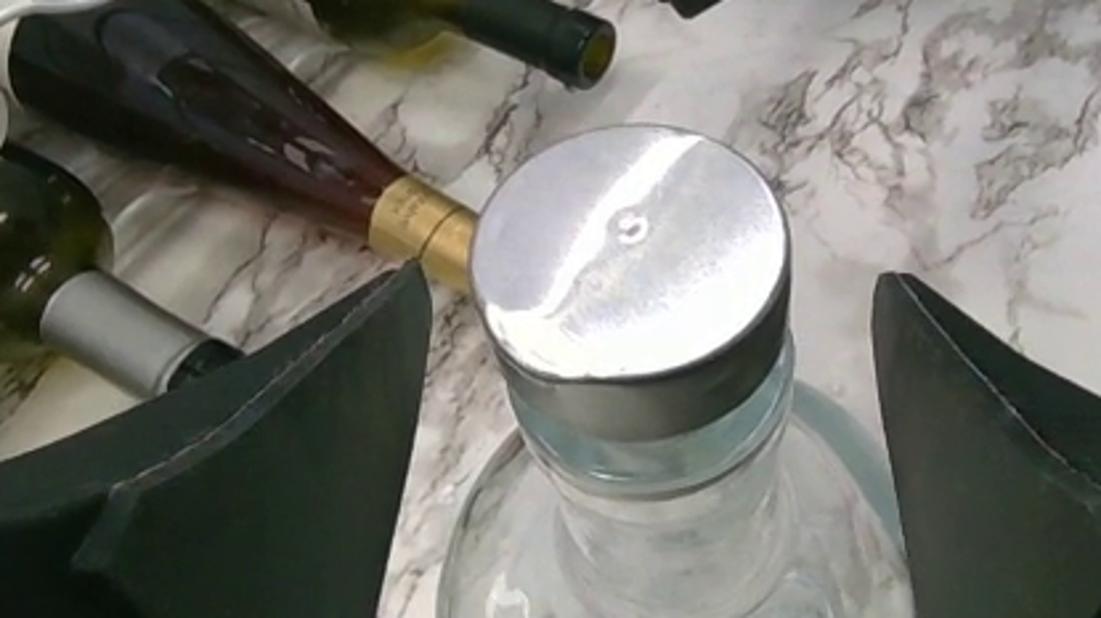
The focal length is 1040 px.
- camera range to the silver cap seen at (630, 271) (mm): 102
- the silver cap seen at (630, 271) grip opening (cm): 3
